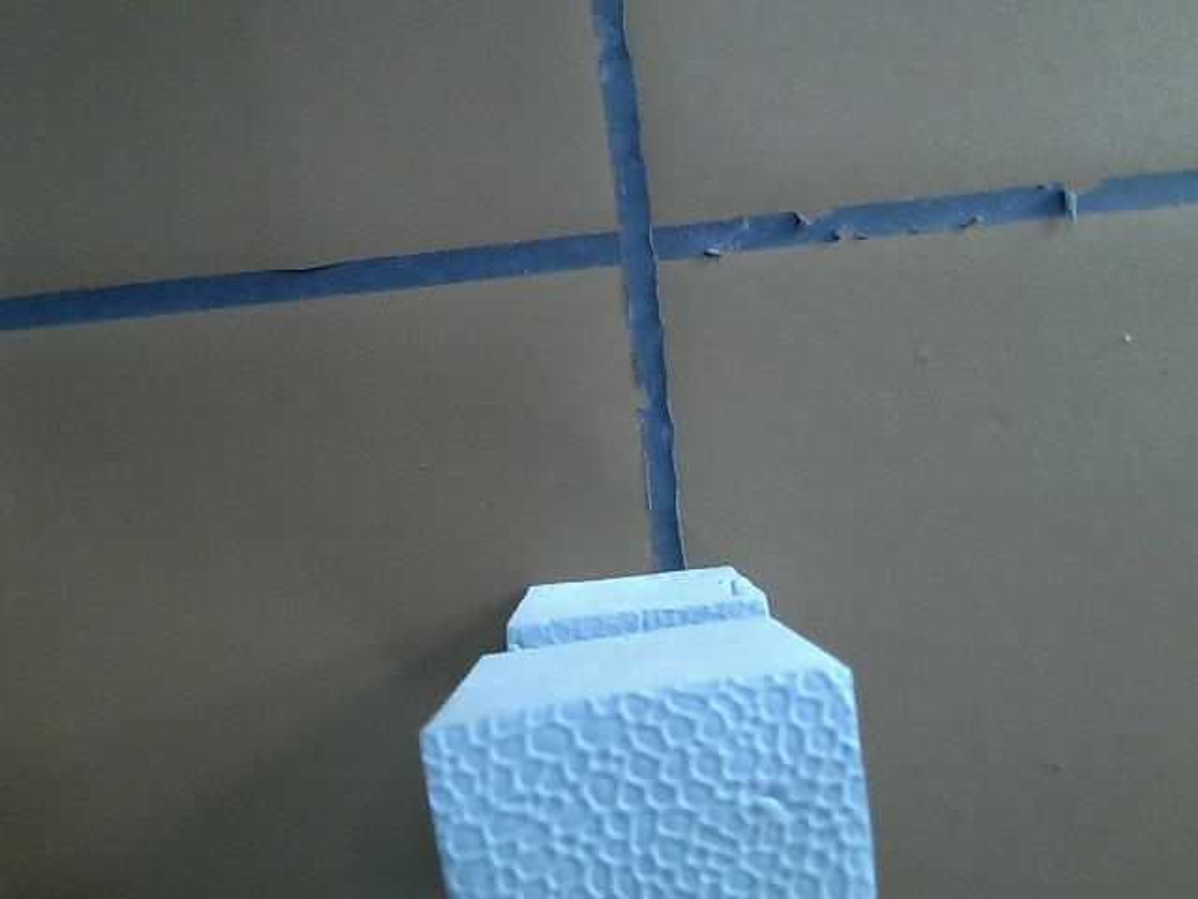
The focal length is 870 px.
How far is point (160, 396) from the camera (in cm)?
25.5
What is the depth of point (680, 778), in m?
0.137
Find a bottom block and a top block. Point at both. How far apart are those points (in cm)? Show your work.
Bottom block: at (639, 609), depth: about 19.5 cm
Top block: at (654, 768), depth: about 13.7 cm
Difference across the image: about 1.5 cm
Depth difference = 19.5 - 13.7 = 5.8 cm
Straight-line distance = sqrt(difference across the image^2 + depth difference^2) = sqrt(1.5^2 + 5.8^2) = 6.0 cm
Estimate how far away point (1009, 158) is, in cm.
25.4
